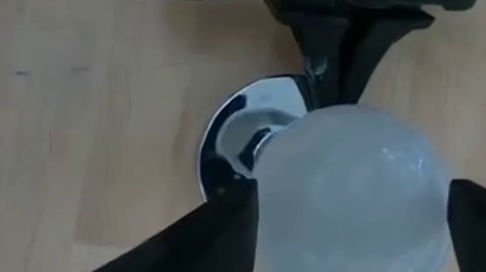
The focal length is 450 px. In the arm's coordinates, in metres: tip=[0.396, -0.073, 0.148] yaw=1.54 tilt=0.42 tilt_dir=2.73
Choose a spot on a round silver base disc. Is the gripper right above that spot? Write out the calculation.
Round silver base disc: at (268, 105)
Where the gripper would land: (347, 192)
Gap right in the picture ≈ -0.009 m
Gap up in the picture ≈ 0.030 m
Picture right, in the arm's axes = (cos(yaw), sin(yaw)) = (cos(1.54), sin(1.54)) = (0.031, 1.000)
Picture up, in the arm's axes = (-sin(yaw), cos(yaw)) = (-1.000, 0.031)
Move = gap right × picture right + gap up × picture up = -0.009 × (0.031, 1.000) + 0.030 × (-1.000, 0.031) = (-0.030, -0.008) m
Target = tip + move = (0.396, -0.073) + (-0.030, -0.008) = (0.366, -0.081) m
Length of the move = √((-0.030)² + (-0.008)²) = 0.031 m
Lined up (within 0.02 m)? 0.031 ≥ 0.02, so no
